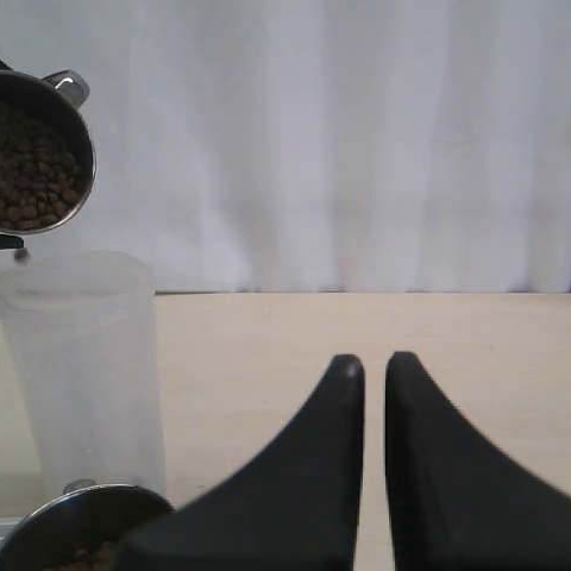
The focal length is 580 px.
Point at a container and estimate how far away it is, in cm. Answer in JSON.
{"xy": [75, 314], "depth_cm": 30.1}
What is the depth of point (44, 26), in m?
0.592
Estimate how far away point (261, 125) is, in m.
0.653
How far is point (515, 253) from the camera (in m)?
0.730
